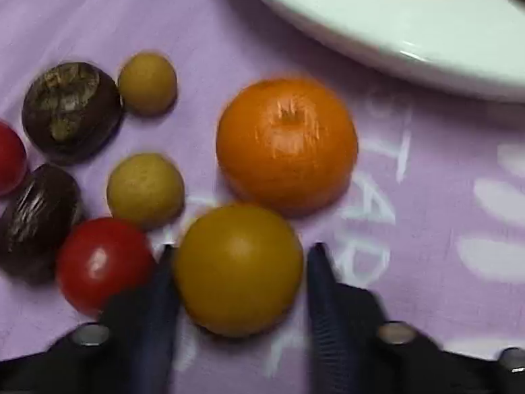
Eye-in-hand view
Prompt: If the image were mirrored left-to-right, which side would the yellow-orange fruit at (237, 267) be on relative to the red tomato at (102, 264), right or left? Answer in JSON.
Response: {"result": "left"}

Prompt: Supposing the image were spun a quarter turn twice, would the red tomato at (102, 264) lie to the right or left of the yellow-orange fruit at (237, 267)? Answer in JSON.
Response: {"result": "right"}

